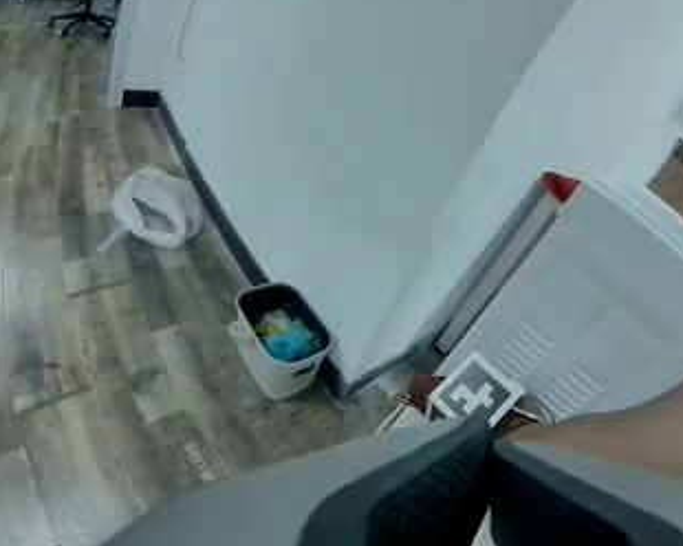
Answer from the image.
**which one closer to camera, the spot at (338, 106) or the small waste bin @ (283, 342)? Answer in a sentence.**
Comparing how far the spot at (338, 106) and the small waste bin @ (283, 342) are from the camera, the nearer is the spot at (338, 106).

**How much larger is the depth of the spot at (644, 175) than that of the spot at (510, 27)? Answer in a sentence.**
The offset in depth of the spot at (644, 175) relative to the spot at (510, 27) is 131.1 centimeters.

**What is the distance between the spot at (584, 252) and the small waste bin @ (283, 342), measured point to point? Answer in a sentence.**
The distance from the spot at (584, 252) to the small waste bin @ (283, 342) is 68.4 centimeters.

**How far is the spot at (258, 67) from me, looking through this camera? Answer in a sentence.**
The estimated depth of the spot at (258, 67) from the camera is 94.7 centimeters.

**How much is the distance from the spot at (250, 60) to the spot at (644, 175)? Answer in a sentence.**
The 3D distance between the spot at (250, 60) and the spot at (644, 175) comes to 257.0 centimeters.

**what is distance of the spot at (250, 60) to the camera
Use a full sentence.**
The distance between the camera and the spot at (250, 60) comes out to 98.5 centimeters.

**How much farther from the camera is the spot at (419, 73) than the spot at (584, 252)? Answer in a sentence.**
The depth of the spot at (419, 73) exceeds that of the spot at (584, 252) by 25.6 centimeters.

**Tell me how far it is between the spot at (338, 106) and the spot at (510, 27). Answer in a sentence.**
The distance of the spot at (338, 106) from the spot at (510, 27) is about 39.6 centimeters.

